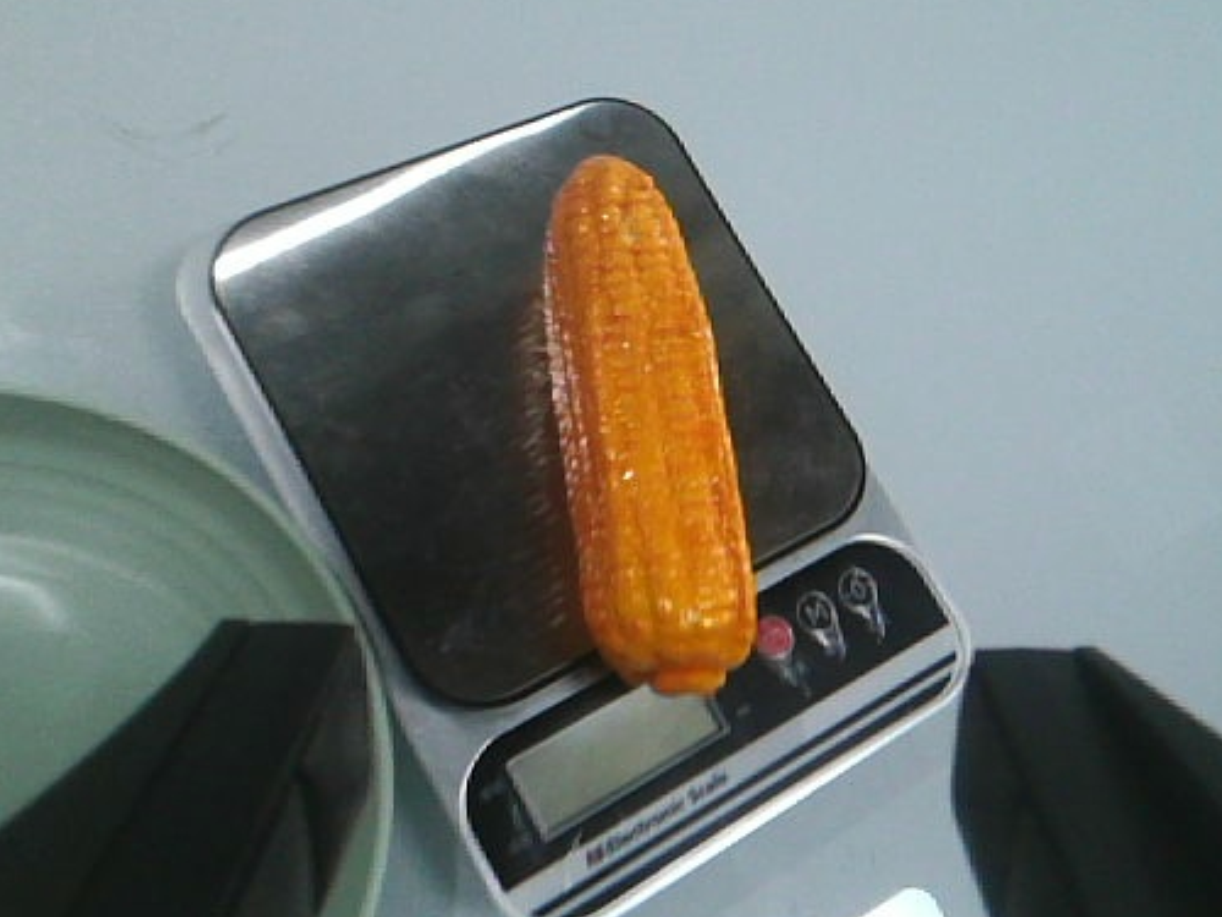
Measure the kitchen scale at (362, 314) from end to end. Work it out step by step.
True span ≈ 19.4 cm
Edges: (395, 167), (762, 822)
Span in pixels = √((762 - 395)² + (822 - 167)²) = 751 px
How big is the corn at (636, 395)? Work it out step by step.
True span ≈ 13.1 cm
Edges: (599, 156), (683, 690)
Span in pixels = √((683 - 599)² + (690 - 156)²) = 541 px
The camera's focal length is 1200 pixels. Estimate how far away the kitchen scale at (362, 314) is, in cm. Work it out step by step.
Depth = focal length · true span / span in pixels = 1200 · 19.4 / 751 = 31.0 cm
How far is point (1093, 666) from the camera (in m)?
0.101
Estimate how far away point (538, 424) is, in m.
0.305
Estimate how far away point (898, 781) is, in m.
0.338
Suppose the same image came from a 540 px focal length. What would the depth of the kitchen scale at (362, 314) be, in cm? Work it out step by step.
Depth = focal length · true span / span in pixels = 540 · 19.4 / 751 = 13.9 cm
